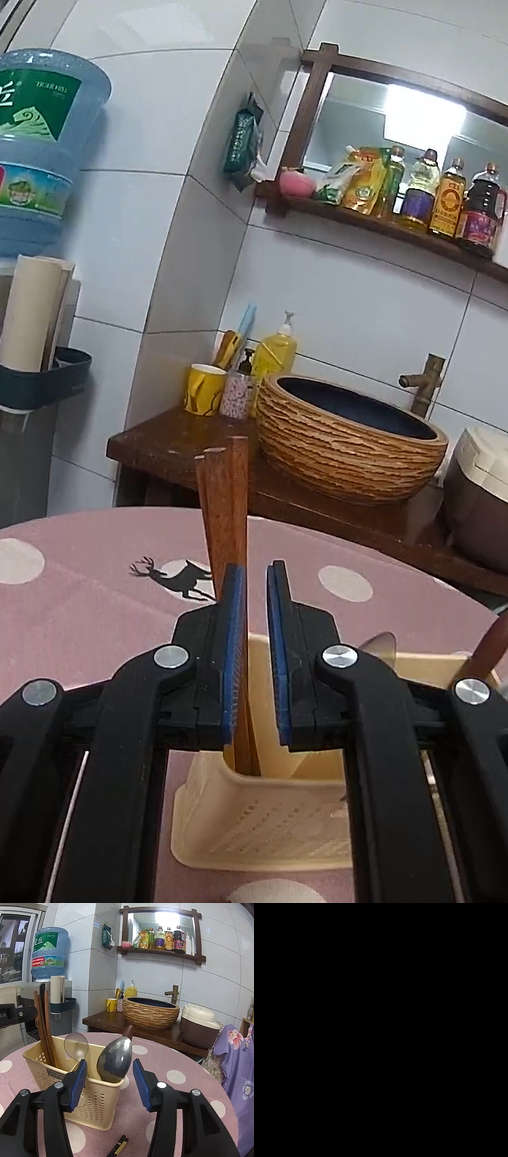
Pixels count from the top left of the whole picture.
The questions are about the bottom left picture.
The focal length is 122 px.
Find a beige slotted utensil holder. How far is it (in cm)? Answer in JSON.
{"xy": [90, 1101], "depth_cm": 13.6}
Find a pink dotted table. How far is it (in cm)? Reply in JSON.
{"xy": [169, 1061], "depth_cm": 39.9}
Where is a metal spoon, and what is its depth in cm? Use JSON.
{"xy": [115, 1059], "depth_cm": 12.4}
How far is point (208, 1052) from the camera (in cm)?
47.3
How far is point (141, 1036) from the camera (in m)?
0.625
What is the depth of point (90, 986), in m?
0.785
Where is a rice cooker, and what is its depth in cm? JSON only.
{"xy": [198, 1026], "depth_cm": 44.6}
